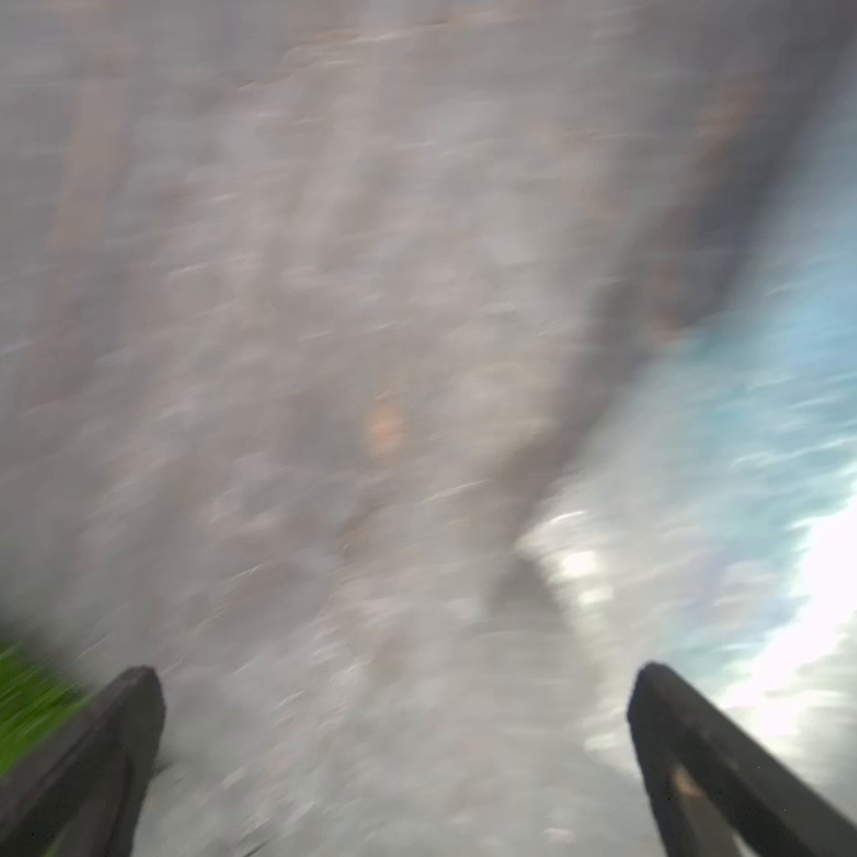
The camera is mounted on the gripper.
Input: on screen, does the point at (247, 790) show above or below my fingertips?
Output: below
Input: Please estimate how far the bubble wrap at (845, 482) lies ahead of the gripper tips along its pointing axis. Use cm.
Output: approx. 8.2 centimeters
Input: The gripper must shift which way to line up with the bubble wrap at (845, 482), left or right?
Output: right
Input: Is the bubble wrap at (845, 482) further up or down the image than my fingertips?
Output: up
